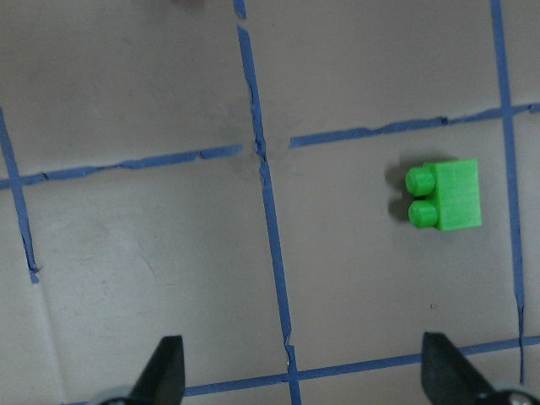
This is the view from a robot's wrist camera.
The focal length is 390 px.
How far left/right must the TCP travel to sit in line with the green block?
right: 14.2 cm
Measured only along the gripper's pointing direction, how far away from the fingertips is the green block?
19.7 cm
